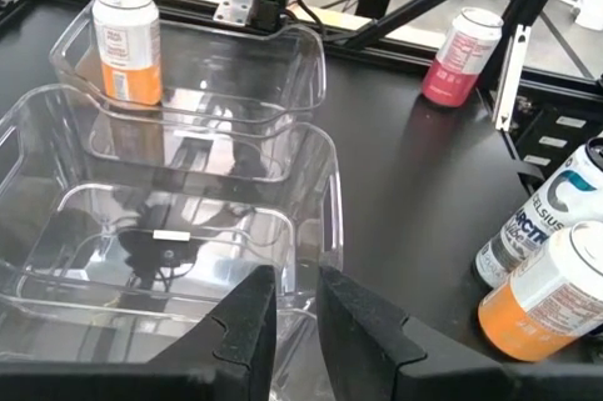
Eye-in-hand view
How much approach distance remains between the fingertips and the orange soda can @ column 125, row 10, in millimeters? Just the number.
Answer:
345
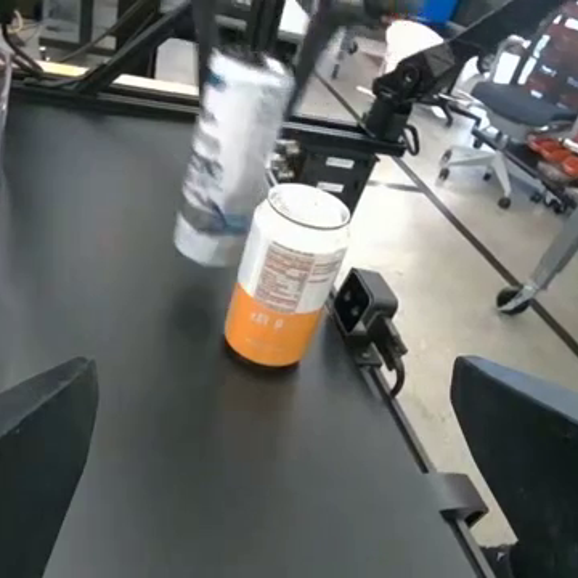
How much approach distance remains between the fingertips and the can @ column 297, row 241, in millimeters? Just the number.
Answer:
213
